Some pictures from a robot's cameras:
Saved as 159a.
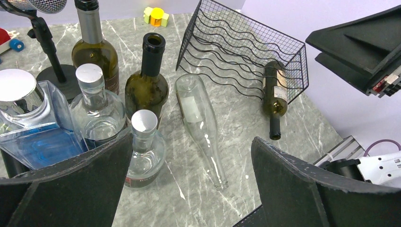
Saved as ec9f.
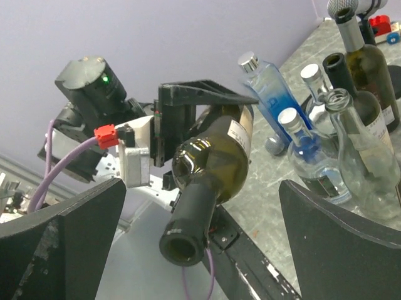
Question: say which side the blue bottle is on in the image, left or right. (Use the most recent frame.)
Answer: right

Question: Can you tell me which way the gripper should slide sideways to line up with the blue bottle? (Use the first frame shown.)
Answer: left

